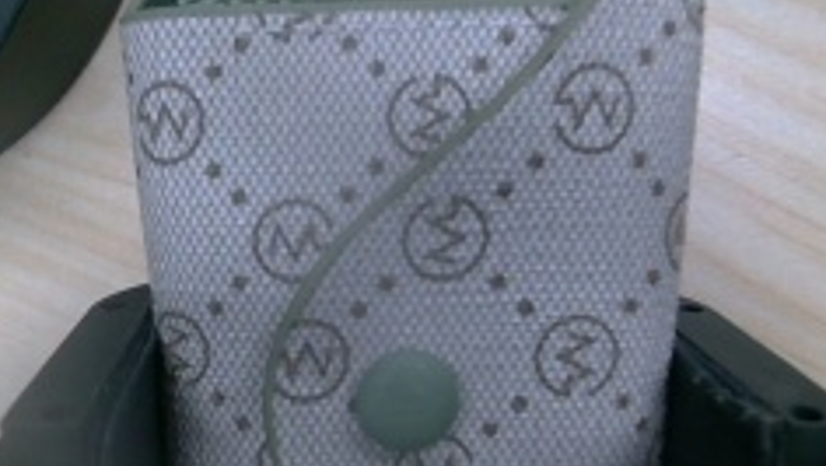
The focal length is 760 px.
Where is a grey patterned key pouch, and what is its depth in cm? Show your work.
Pixel: (414, 141)
Edges: (155, 308), (673, 308)
Apparent span = 673 - 155 = 518 px
Actual span ≈ 5.4 cm
Distance = focal length * actual span / apparent span = 760 * 5.4 / 518 = 7.9 cm
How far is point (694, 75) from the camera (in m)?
0.073
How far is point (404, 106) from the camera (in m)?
0.072
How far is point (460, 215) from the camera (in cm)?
7.3
